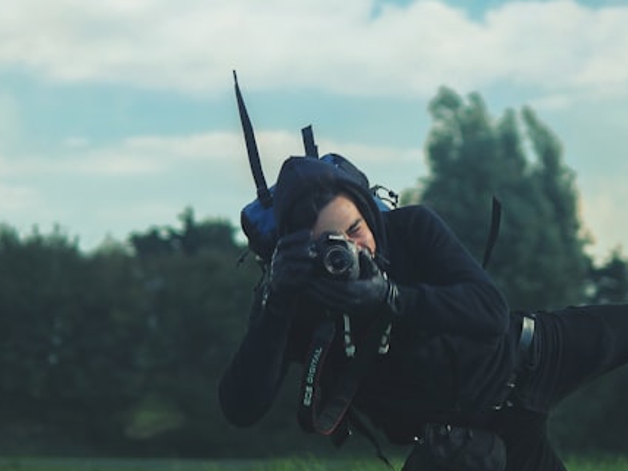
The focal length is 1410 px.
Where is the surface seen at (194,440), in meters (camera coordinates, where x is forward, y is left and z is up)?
(24.99, 2.12, -3.64)

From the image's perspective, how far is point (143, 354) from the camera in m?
25.5

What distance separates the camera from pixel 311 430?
4.95 meters

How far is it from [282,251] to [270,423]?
66.6 feet

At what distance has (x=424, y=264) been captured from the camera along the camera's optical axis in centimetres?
519

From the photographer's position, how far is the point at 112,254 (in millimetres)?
26256

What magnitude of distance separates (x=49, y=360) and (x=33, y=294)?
122cm

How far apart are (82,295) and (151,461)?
3.62 metres

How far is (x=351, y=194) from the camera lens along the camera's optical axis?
496cm

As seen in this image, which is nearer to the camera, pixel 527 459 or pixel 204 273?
pixel 527 459

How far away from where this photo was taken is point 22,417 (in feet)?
83.1

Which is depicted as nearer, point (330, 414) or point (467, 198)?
point (330, 414)

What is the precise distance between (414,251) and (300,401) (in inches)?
28.8

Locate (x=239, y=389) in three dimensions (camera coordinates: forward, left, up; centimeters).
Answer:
(497, 26, -54)

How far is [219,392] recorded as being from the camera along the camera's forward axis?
207 inches

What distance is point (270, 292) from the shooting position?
15.6ft

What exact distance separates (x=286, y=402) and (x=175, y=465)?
6.96ft

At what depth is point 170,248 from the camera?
34.7m

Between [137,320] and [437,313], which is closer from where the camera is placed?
[437,313]

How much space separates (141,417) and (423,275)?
2102cm

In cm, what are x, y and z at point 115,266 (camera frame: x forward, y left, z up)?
(2597, 361, -57)
